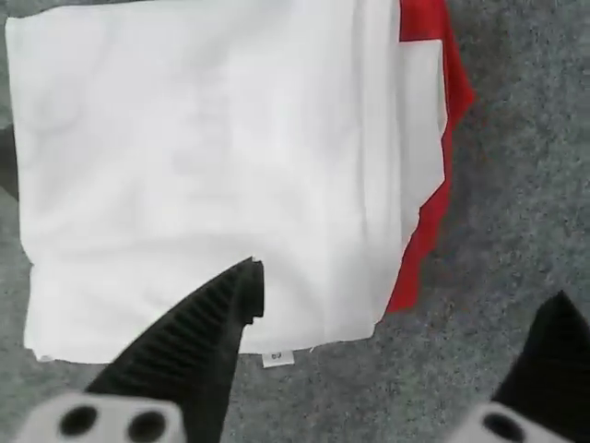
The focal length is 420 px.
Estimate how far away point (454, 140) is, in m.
0.22
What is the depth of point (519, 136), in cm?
22.2
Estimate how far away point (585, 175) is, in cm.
22.5
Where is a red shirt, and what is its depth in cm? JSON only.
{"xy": [458, 95], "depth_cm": 17.6}
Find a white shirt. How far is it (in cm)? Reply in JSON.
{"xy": [204, 166], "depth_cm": 17.1}
